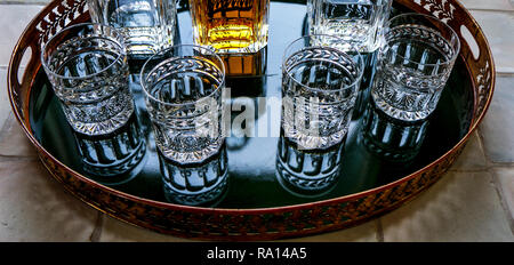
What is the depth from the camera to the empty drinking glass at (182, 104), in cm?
76.2
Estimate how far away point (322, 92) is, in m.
0.786
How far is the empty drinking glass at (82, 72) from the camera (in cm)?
80.0
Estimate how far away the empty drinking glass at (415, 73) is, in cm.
83.3
